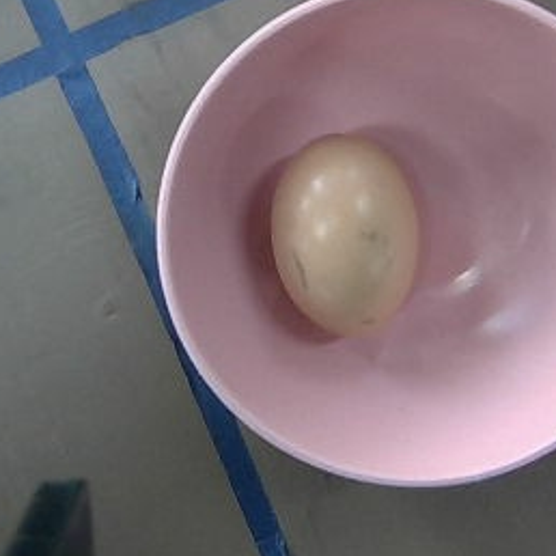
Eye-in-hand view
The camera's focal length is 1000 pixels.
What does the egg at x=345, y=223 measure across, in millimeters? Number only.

42

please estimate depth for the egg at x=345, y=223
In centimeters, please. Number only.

27.8

